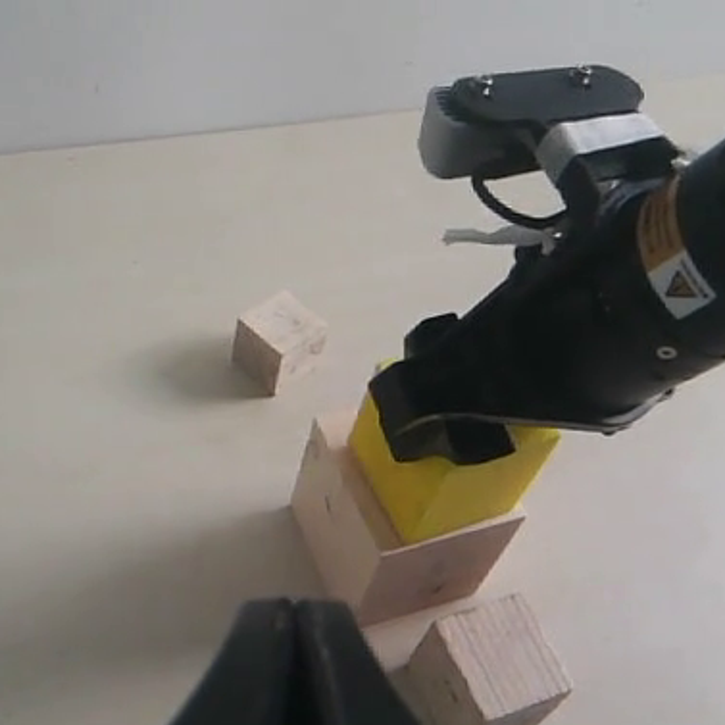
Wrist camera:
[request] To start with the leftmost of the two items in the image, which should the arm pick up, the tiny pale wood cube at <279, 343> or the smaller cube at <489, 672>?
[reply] the tiny pale wood cube
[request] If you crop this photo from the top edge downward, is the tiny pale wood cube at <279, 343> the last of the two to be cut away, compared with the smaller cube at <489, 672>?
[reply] no
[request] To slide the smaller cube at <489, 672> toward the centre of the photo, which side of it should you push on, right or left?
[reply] right
